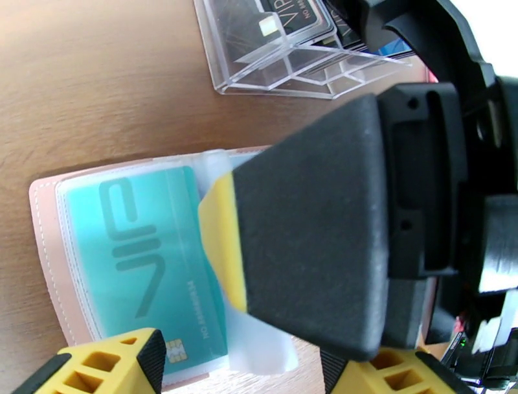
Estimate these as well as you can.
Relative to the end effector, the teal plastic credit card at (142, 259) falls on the left.
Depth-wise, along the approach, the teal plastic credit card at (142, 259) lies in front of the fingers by 21mm.
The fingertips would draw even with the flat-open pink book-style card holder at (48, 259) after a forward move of 12mm.
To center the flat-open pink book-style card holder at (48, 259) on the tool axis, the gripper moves 87mm left and 22mm up.
